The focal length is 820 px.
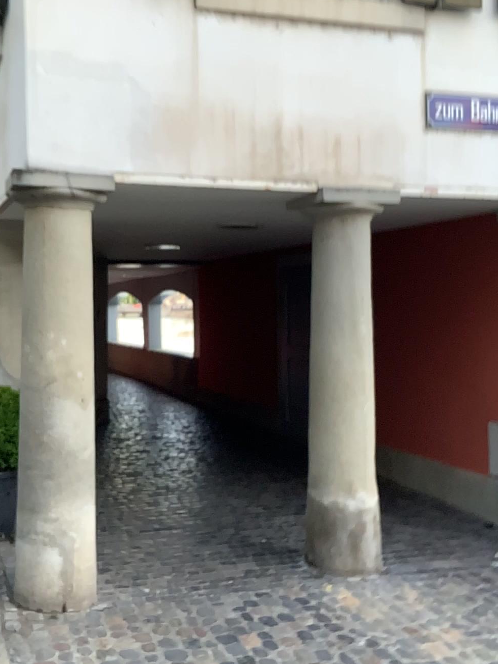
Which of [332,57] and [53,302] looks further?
[332,57]

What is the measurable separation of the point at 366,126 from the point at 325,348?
1297mm

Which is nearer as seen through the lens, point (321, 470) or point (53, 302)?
point (53, 302)

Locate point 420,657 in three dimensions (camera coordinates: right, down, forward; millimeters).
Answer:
(741, 1408, 3622)

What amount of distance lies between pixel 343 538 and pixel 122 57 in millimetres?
2910

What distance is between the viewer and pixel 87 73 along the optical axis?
4.14m

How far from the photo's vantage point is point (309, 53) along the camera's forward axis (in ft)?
15.2

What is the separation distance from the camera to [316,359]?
15.7 feet

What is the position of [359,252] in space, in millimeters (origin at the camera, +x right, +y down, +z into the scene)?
(633, -459, 4756)

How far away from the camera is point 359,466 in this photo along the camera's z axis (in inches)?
189

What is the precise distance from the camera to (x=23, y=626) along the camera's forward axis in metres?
3.83

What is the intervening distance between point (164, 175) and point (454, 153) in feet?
5.99

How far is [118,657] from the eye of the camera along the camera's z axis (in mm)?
3550

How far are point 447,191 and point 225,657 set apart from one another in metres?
2.91

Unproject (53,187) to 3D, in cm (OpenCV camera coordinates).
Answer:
(-97, -72, 404)

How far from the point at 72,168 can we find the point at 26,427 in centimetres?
133

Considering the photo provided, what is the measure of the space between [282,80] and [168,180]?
0.90 meters

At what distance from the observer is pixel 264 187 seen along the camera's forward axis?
4.55m

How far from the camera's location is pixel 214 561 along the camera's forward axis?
188 inches

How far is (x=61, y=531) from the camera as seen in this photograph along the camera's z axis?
13.5 feet
